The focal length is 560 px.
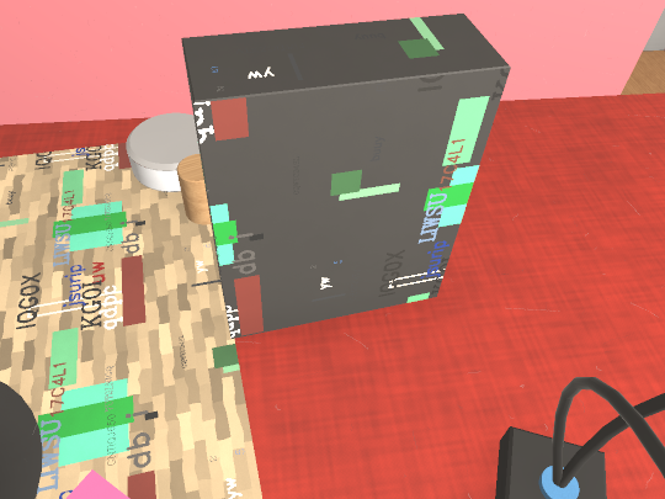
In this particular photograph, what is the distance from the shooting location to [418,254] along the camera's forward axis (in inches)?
16.24

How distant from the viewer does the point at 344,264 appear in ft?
1.302

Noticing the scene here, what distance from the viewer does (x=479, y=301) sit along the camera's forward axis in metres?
0.467

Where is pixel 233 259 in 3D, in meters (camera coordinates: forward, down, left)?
(0.361, 0.006, 0.064)

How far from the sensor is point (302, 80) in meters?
0.284

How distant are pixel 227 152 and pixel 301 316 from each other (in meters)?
0.174

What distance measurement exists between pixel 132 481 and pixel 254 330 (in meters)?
0.129

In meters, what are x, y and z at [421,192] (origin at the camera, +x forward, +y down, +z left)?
(0.362, -0.037, -0.058)

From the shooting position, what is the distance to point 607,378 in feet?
1.396

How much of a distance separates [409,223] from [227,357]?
0.168 metres

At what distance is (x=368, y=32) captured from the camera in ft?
1.047

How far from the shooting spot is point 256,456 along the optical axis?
374 millimetres

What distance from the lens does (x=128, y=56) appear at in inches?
30.27

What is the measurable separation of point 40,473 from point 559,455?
31.2 centimetres

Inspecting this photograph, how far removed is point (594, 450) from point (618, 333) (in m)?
0.170

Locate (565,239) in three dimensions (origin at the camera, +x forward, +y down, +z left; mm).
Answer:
(518, -9, -216)

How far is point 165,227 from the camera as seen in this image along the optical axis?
1.645 ft
